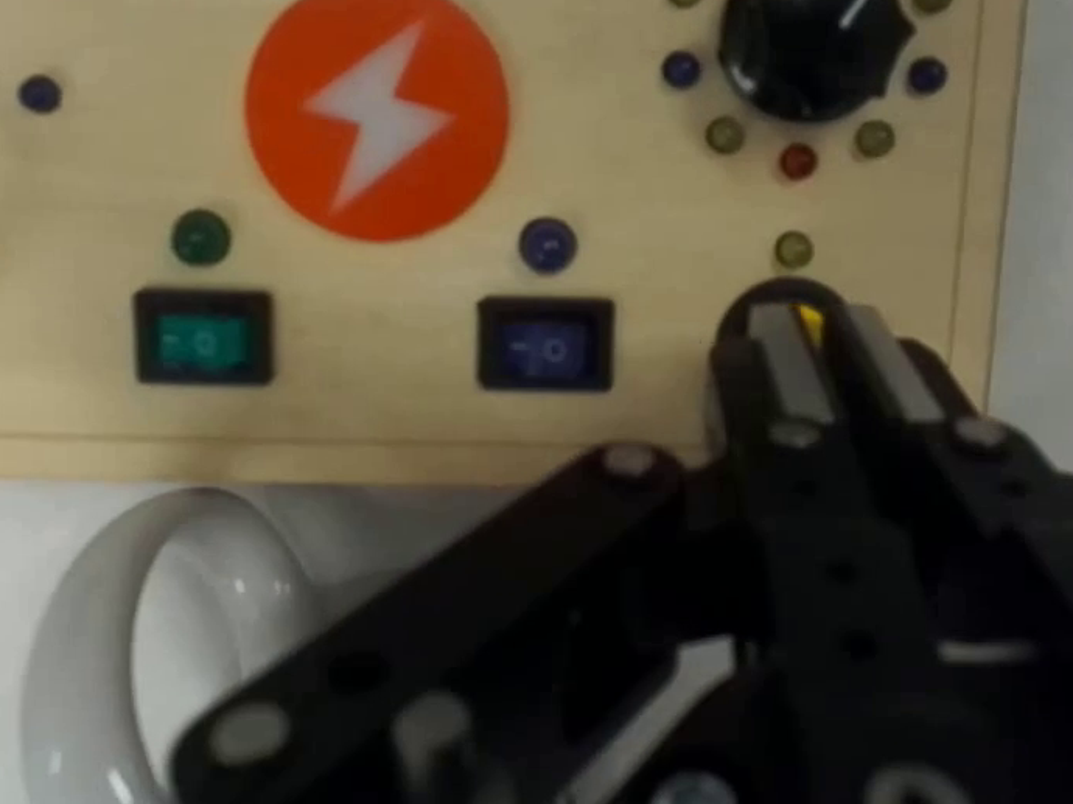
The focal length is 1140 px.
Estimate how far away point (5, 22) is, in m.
0.171
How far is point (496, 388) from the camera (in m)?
0.181
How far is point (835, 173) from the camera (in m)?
0.175
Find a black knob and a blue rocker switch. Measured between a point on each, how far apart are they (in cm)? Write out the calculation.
Black knob: at (814, 31), depth ≈ 15.6 cm
Blue rocker switch: at (545, 347), depth ≈ 18.0 cm
Offset across the image ≈ 5.9 cm
Depth offset = 18.0 - 15.6 = 2.4 cm
Straight-line distance = √(offset across the image² + depth offset²) = √(5.9² + 2.4²) = 6.4 cm
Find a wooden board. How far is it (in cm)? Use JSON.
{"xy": [137, 94], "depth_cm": 17.2}
